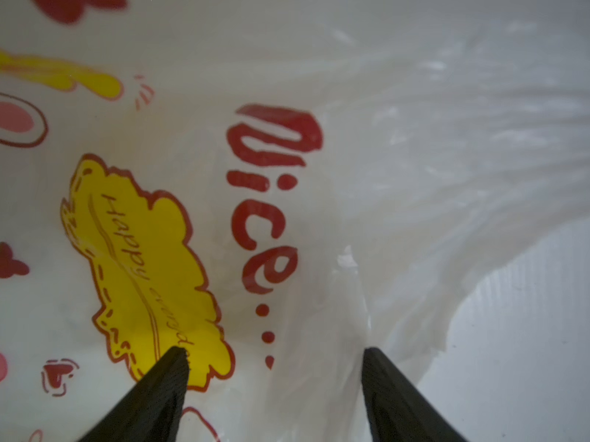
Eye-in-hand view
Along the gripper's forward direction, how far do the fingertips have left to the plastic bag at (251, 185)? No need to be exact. 4cm
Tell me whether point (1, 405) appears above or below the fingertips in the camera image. below
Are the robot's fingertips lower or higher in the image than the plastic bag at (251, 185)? lower
